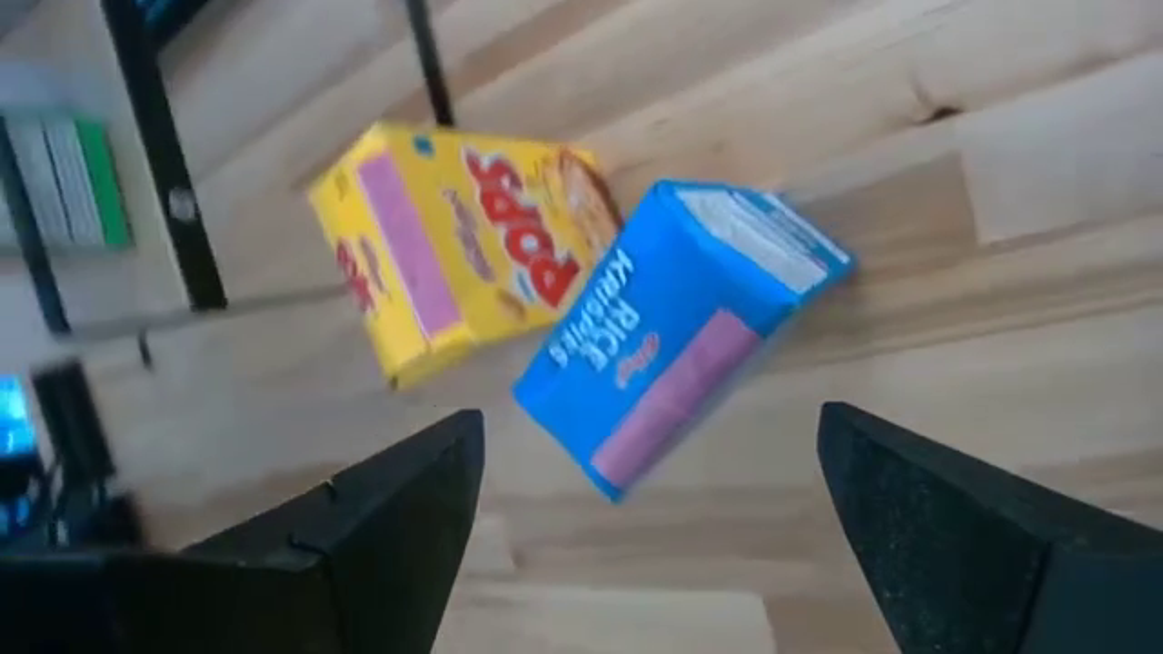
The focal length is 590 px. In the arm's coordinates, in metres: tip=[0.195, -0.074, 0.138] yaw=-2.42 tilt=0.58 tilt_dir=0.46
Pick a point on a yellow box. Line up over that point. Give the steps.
Yellow box: at (469, 218)
Where the gripper would land: (705, 387)
Error right in the image ≈ -0.088 m
Error up in the image ≈ 0.035 m
Image right, in the arm's axes = (cos(yaw), sin(yaw)) = (cos(-2.42), sin(-2.42)) = (-0.751, -0.661)
Image up, in the arm's axes = (-sin(yaw), cos(yaw)) = (0.661, -0.751)
Move = error right * image right + error up * image up = -0.088 * (-0.751, -0.661) + 0.035 * (0.661, -0.751) = (0.089, 0.032) m
Goal = tip + move = (0.195, -0.074) + (0.089, 0.032) = (0.284, -0.042) m
Distance to move = sqrt(0.089^2 + 0.032^2) = 0.095 m
Lined up before moving (within 0.02 m)? 0.095 >= 0.02, so no
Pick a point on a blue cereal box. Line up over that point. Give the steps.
Blue cereal box: at (716, 264)
Where the gripper would land: (705, 387)
Error right in the image ≈ 0.001 m
Error up in the image ≈ 0.027 m
Image right, in the arm's axes = (cos(yaw), sin(yaw)) = (cos(-2.42), sin(-2.42)) = (-0.751, -0.661)
Image up, in the arm's axes = (-sin(yaw), cos(yaw)) = (0.661, -0.751)
Move = error right * image right + error up * image up = 0.001 * (-0.751, -0.661) + 0.027 * (0.661, -0.751) = (0.017, -0.021) m
Goal = tip + move = (0.195, -0.074) + (0.017, -0.021) = (0.212, -0.095) m
Distance to move = sqrt(0.017^2 + (-0.021)^2) = 0.027 m
Lined up before moving (within 0.02 m)? 0.027 >= 0.02, so no
